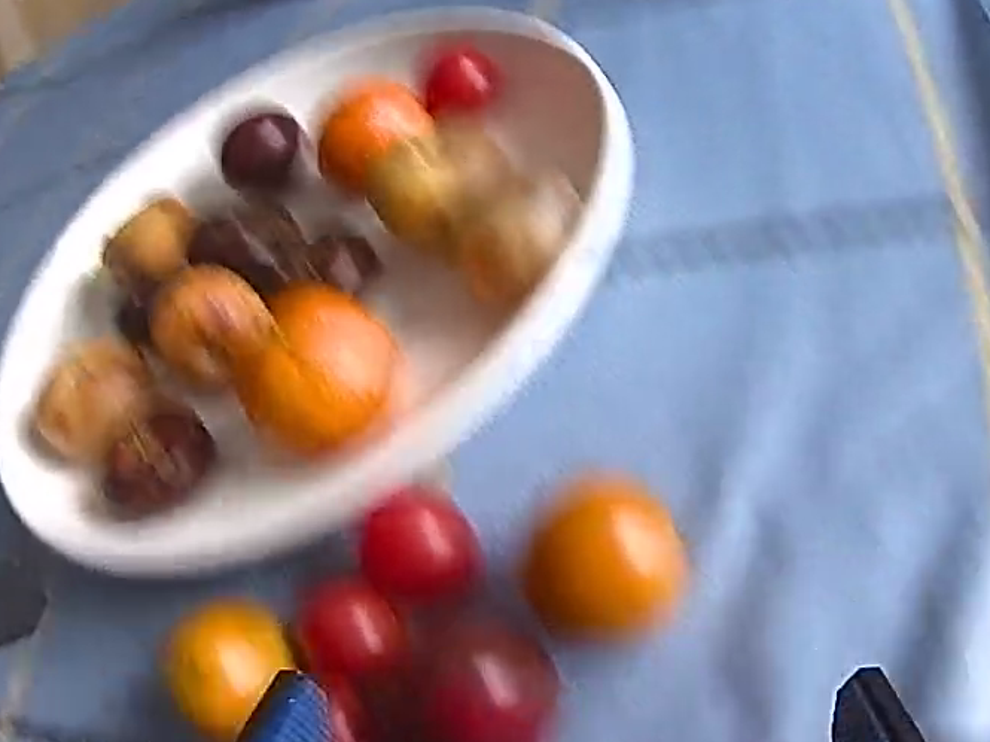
Give your best guess for how wide the large orange fruit @ (319, 385) is. Answer in cm. Answer in a sentence.

The estimated width of the large orange fruit @ (319, 385) is 3.8 cm.

How wide must the gripper open to fit around the small orange fruit @ (608, 553)? Answer in cm. Answer in a sentence.

The real-world width of the small orange fruit @ (608, 553) is close to 3.6 cm.

dist the large orange fruit @ (319, 385) to the yellow-orange tomato @ (227, 647)? Answer in cm. Answer in a sentence.

A straight line from the large orange fruit @ (319, 385) to the yellow-orange tomato @ (227, 647) would be 7.3 cm long.

